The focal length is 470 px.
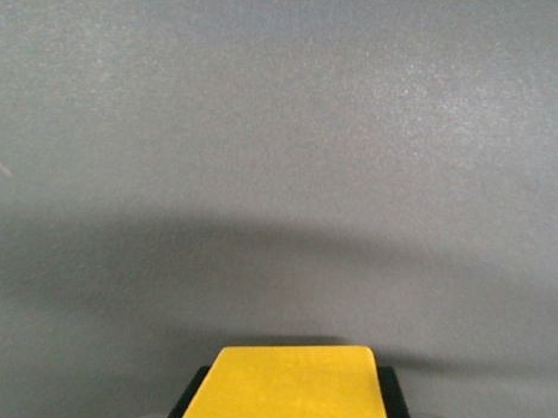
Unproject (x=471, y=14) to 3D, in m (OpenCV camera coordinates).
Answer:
(0.065, -0.066, 0.155)

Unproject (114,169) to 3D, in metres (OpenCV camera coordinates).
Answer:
(-0.057, -0.014, 0.168)

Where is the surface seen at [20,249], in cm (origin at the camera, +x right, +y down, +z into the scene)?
(-9.3, 1.5, 17.3)

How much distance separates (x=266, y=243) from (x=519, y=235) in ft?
0.298

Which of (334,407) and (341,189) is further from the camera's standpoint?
(341,189)

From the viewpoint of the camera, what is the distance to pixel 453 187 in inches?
6.30

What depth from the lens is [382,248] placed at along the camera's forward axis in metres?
0.163

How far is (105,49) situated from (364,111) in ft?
0.299

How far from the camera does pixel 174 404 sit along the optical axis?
174 millimetres

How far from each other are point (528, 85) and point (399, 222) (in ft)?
0.213

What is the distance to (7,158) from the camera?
0.171m

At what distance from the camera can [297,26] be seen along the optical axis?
16.0 centimetres

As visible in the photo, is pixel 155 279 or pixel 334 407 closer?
pixel 334 407

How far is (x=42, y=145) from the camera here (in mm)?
170

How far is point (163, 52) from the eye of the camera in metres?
0.164

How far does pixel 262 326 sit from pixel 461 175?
90 mm

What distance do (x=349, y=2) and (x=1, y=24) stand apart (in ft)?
0.388

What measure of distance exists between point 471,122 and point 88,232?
0.463 feet

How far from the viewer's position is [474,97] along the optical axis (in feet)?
0.516

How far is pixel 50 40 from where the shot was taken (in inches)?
6.57
